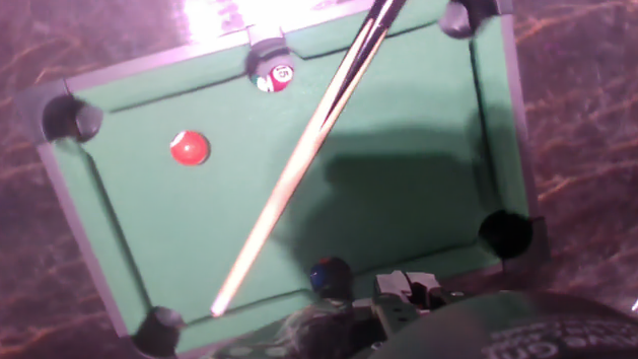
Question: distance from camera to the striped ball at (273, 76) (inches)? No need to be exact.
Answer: 14 in

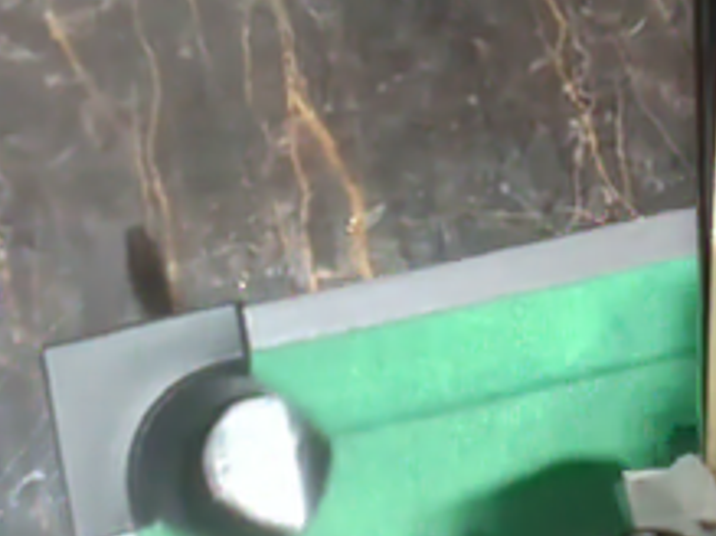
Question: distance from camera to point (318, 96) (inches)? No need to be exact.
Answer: 15 in

